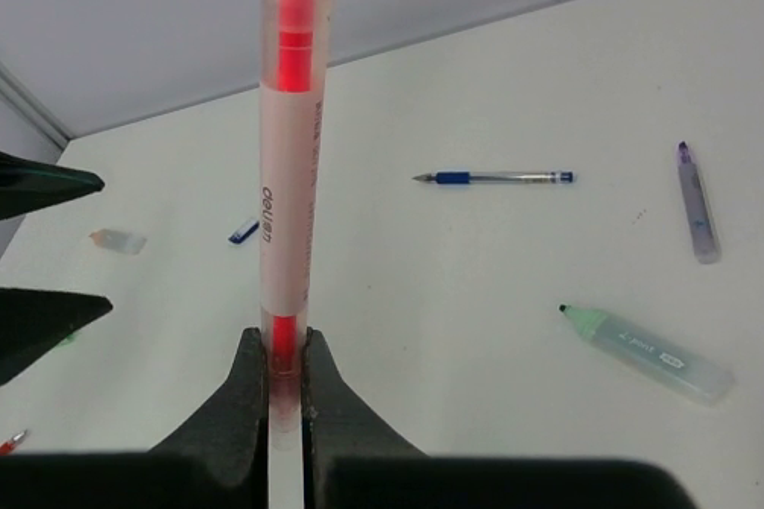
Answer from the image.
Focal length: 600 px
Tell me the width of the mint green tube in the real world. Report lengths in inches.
~0.9 in
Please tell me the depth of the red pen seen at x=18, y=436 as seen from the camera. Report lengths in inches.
~24.0 in
